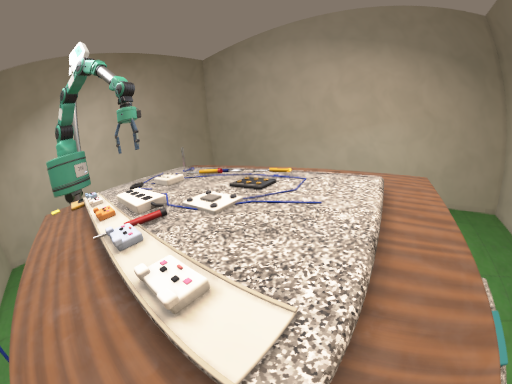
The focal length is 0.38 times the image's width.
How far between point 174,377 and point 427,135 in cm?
266.3

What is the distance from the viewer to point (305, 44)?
208.7 cm

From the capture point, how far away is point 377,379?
0.336 feet

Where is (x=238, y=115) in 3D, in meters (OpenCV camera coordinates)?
(-0.294, -1.286, 3.135)

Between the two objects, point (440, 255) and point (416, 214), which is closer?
point (440, 255)

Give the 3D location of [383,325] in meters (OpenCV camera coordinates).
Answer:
(0.154, 0.161, 0.164)

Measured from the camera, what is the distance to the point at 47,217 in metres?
0.673

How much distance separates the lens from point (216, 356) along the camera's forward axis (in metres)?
0.121

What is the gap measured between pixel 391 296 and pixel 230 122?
3429 millimetres

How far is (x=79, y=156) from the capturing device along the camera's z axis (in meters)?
0.972

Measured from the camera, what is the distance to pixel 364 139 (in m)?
2.105

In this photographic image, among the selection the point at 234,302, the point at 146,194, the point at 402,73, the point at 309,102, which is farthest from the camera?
the point at 309,102

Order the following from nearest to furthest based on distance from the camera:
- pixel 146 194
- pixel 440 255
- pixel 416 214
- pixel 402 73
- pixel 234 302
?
pixel 234 302
pixel 440 255
pixel 416 214
pixel 146 194
pixel 402 73

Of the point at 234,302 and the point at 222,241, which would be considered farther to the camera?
the point at 222,241

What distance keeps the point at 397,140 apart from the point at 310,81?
1339 millimetres

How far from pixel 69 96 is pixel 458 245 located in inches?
74.29

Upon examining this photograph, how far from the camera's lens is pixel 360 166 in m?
2.239

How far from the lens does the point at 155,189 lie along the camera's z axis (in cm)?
74.4

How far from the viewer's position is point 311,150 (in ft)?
8.485

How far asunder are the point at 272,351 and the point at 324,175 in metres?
0.621

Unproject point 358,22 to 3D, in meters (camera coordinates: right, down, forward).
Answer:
(1.274, -2.107, 1.563)

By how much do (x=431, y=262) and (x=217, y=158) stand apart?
3755 mm

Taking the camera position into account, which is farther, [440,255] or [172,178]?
[172,178]
